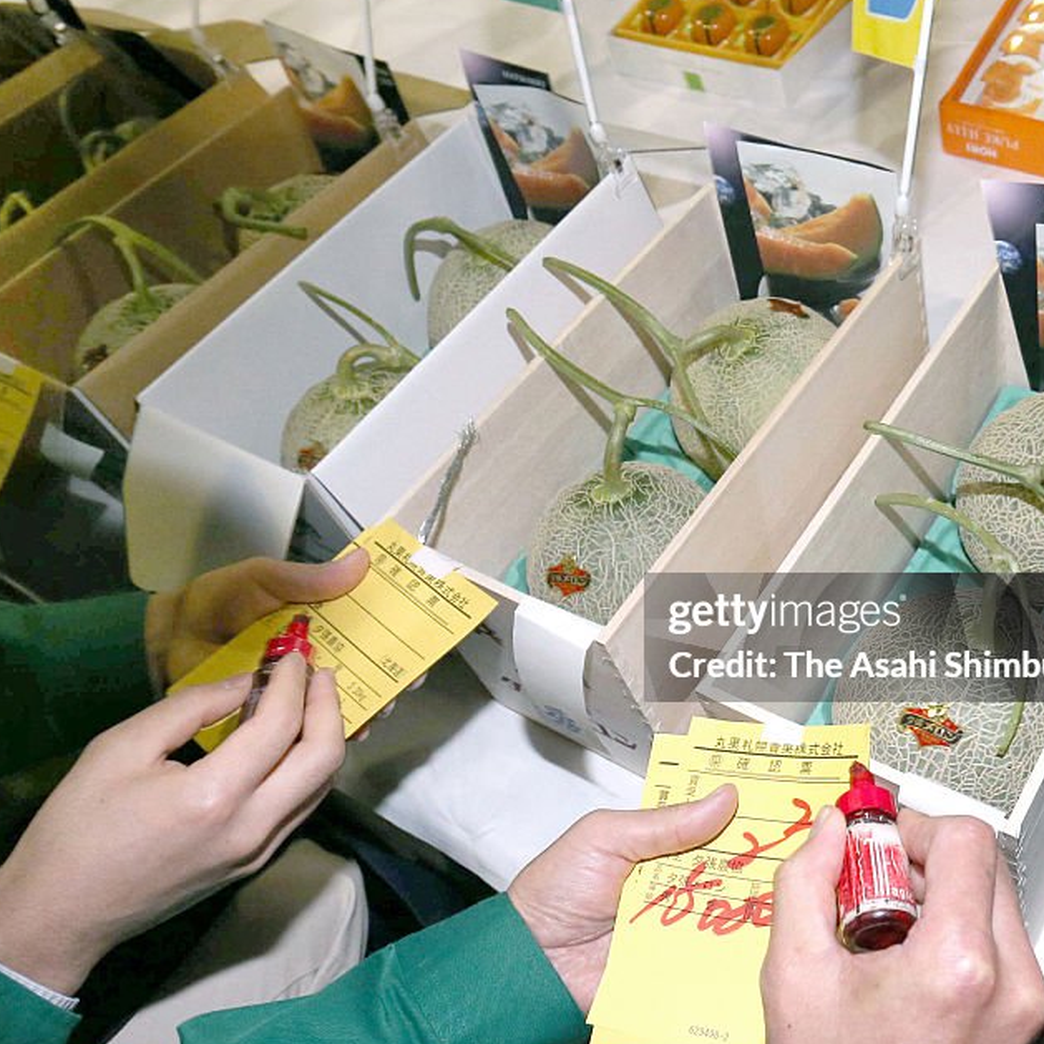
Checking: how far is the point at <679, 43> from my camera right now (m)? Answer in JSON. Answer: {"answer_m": 1.68}
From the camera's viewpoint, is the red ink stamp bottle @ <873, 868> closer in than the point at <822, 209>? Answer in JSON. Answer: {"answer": true}
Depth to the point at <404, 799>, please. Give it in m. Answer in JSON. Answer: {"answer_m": 1.21}
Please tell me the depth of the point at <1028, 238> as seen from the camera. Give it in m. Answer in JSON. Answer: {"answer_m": 1.17}
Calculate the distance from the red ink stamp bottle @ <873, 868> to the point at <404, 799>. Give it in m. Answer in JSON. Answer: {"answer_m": 0.39}
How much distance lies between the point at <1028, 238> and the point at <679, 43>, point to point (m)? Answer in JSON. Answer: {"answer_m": 0.57}
